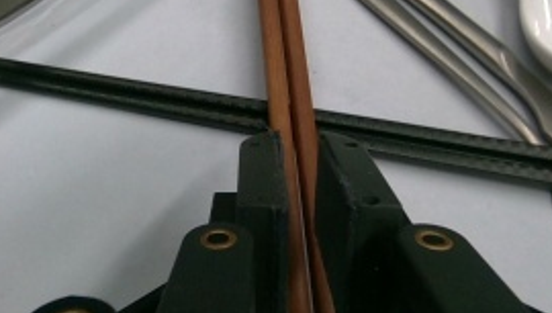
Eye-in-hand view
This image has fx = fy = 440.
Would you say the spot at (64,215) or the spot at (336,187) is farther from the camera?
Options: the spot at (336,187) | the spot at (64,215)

the spot at (64,215)

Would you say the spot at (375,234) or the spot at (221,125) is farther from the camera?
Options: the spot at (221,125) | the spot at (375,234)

the spot at (221,125)

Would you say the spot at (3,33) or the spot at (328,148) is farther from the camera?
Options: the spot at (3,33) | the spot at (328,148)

the spot at (3,33)

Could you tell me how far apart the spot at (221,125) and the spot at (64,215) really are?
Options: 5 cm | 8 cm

5 cm

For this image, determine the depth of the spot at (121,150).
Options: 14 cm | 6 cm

14 cm

